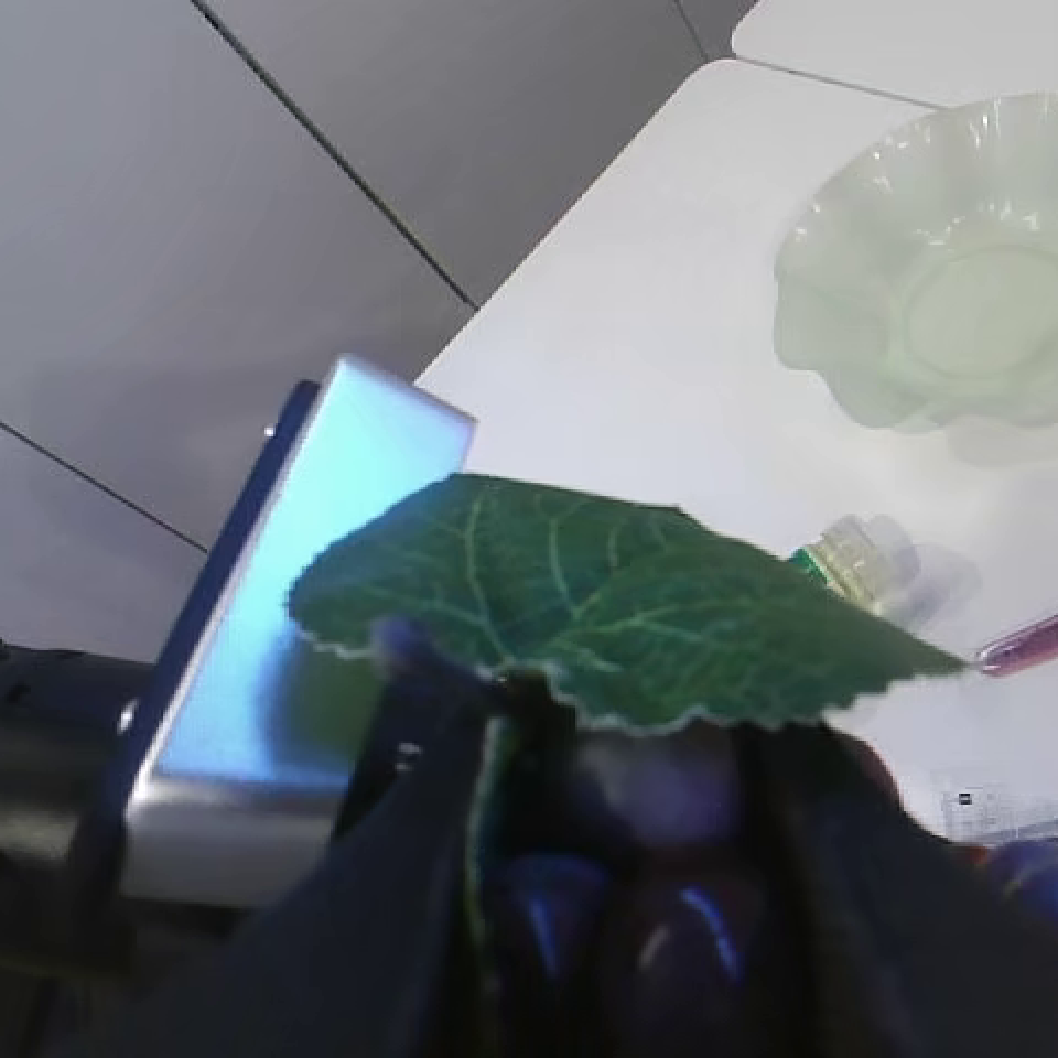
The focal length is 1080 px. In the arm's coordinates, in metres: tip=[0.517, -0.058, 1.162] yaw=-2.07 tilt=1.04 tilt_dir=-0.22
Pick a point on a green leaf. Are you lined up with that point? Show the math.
Green leaf: at (657, 622)
Going straight down, the gripper lands at: (1044, 1019)
Error right in the image: about 0.014 m, after correcting for the viewing angle (in raw pixels, the point is left of the landing spot)
Error up in the image: about -0.001 m
Image right, in the arm's axes = (cos(yaw), sin(yaw)) = (cos(-2.07), sin(-2.07)) = (-0.479, -0.878)
Image up, in the arm's axes = (-sin(yaw), cos(yaw)) = (0.878, -0.479)
Move = error right * image right + error up * image up = 0.014 * (-0.479, -0.878) + (-0.001) * (0.878, -0.479) = (-0.008, -0.012) m
Goal = tip + move = (0.517, -0.058) + (-0.008, -0.012) = (0.509, -0.070) m
Distance to move = sqrt((-0.008)^2 + (-0.012)^2) = 0.014 m
Lined up (within 0.02 m)? 0.014 < 0.02, so yes
